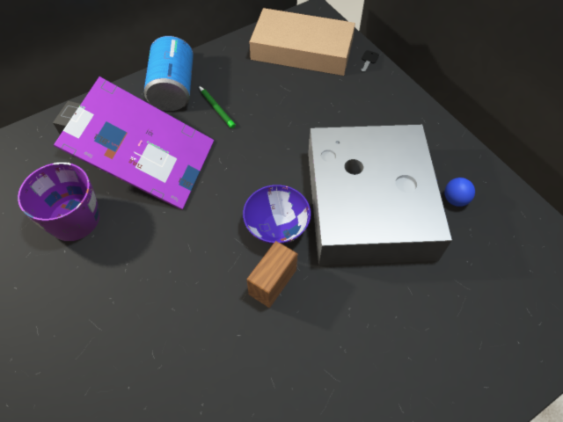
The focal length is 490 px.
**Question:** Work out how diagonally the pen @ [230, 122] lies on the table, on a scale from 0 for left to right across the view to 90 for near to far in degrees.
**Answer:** ~55°.

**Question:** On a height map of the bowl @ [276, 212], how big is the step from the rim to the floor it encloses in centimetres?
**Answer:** ~3.8 centimeters.

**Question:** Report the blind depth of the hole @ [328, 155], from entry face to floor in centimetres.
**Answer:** ~0.4 centimeters.

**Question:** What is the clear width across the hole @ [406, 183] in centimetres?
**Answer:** ~3.1 centimeters.

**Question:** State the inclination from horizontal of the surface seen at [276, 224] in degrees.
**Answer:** ~0°.

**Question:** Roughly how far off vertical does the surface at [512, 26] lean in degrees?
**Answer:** ~0°.

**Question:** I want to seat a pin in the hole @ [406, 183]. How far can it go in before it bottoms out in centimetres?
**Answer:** ~0.7 centimeters.

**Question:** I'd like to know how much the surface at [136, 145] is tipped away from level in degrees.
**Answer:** ~28°.

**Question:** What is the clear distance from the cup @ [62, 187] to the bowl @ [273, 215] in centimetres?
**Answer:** ~21.0 centimeters.

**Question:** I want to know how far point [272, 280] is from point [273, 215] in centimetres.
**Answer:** ~13.8 centimeters.

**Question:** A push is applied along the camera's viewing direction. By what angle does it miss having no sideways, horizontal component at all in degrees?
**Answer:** ~31°.

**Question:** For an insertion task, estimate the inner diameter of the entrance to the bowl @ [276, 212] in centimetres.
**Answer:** ~9.2 centimeters.

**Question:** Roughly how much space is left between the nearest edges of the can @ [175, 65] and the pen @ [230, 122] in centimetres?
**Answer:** ~1.8 centimeters.

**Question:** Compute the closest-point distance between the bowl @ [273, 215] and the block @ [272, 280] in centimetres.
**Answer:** ~0.4 centimeters.

